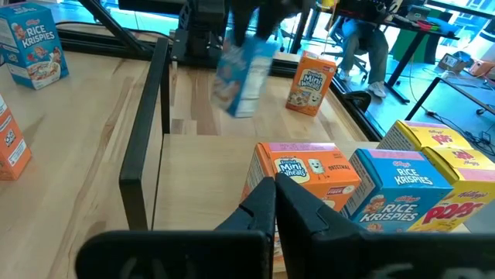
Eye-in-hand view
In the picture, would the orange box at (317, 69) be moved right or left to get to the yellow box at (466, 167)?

Right.

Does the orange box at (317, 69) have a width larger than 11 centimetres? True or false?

False.

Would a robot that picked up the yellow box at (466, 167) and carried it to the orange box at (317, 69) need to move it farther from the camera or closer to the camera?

Farther.

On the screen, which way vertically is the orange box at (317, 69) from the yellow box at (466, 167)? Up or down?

Up.

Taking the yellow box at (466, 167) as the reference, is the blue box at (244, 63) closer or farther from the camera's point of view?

Farther.

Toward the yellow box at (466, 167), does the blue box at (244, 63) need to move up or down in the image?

Down.

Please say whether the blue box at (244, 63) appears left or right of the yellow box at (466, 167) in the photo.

Left.

